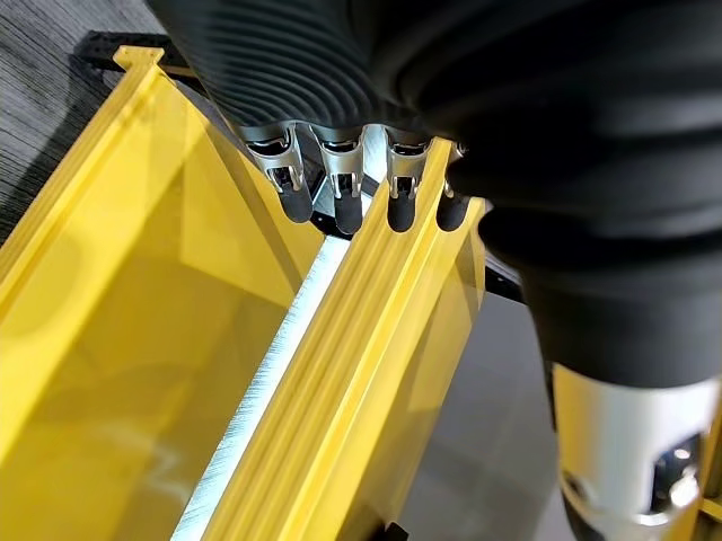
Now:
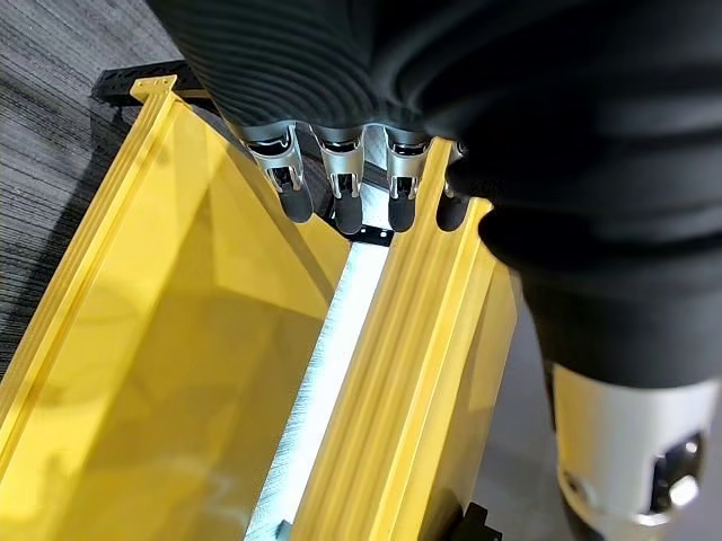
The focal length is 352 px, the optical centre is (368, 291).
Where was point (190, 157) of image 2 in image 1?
[167, 131]
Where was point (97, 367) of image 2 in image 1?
[47, 331]
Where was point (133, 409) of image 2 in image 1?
[81, 376]
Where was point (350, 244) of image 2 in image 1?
[324, 236]
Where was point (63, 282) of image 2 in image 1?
[21, 241]
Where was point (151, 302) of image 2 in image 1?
[111, 272]
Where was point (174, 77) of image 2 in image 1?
[160, 50]
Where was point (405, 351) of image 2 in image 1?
[345, 346]
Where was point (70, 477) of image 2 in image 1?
[9, 436]
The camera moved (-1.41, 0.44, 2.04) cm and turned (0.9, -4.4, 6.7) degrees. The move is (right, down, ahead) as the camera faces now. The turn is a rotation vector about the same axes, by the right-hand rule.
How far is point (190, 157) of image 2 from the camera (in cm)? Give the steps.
Match in image 1: (167, 131)
Lens distortion: small
With the camera's turn undone = (167, 131) rotated by (-0.9, 4.4, -6.7) degrees = (187, 166)
Disparity in y = 166 - 157 = 9 px, too small to triangulate
Estimated depth ~ 44.1 cm
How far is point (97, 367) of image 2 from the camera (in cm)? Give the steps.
Match in image 1: (47, 331)
Lens distortion: small
With the camera's turn undone = (47, 331) rotated by (-0.9, 4.4, -6.7) degrees = (99, 367)
Disparity in x = 99 - 97 = 2 px, too small to triangulate
Estimated depth ~ 38.4 cm
